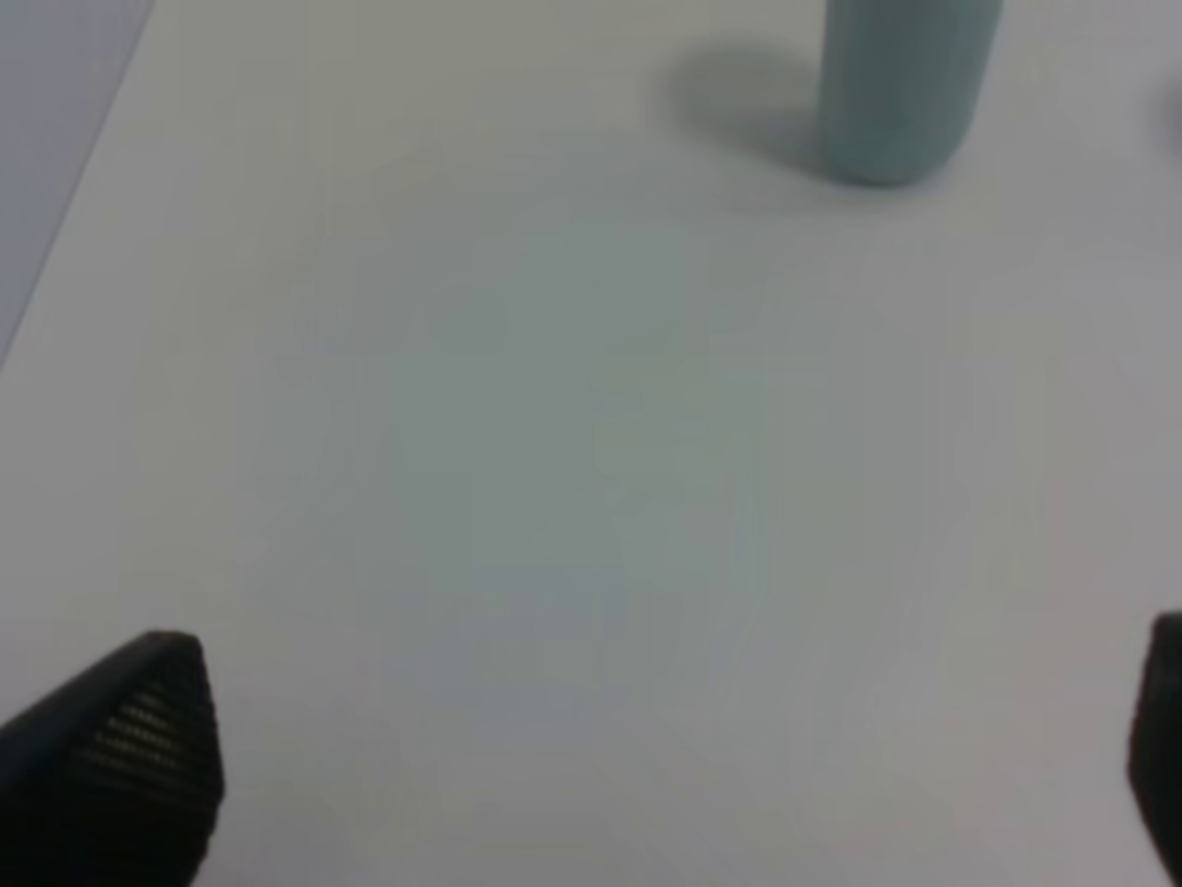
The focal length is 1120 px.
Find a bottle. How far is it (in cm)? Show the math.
Position in the image: (905, 60)
Endpoints: (822, 92), (977, 92)
Size in pixels = 977 - 822 = 155 px
Actual size ~ 5.8 cm
Distance from the camera = focal length * actual size / size in pixels = 1120 * 5.8 / 155 = 41.9 cm
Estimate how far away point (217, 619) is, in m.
0.37
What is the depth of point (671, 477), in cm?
38.5
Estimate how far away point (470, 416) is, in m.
0.41
